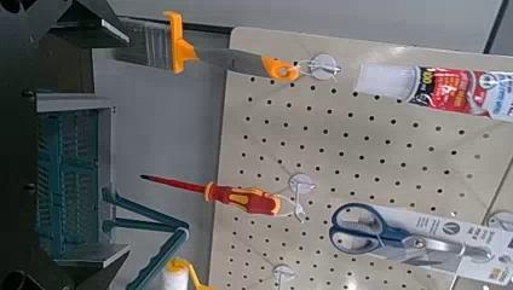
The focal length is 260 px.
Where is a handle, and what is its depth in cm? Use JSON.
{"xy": [252, 199], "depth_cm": 33.2}
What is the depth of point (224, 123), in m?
0.405
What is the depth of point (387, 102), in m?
0.352
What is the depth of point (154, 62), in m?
0.303
